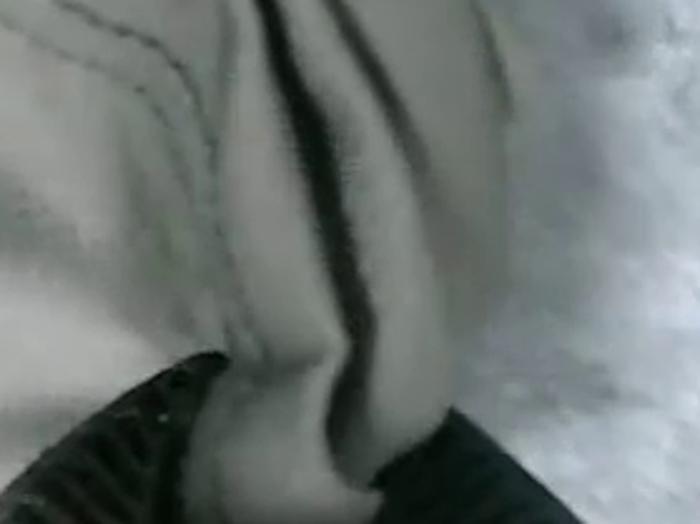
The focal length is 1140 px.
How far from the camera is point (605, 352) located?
0.398ft

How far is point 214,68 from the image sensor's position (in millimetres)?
105

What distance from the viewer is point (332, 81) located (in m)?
0.10

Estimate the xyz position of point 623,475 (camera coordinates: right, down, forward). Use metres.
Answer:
(0.031, 0.024, 0.129)

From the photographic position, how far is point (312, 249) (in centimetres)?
11.0

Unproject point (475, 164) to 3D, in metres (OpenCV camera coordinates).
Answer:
(0.012, -0.009, 0.109)

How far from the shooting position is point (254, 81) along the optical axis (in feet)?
0.34

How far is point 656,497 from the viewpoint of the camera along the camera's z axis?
0.426ft

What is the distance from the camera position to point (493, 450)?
11.3cm

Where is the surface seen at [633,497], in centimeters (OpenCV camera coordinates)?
(3.2, 2.7, 13.0)

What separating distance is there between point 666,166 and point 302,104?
0.118 ft

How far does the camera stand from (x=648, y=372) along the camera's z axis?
0.400 feet

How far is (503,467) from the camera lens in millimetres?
110
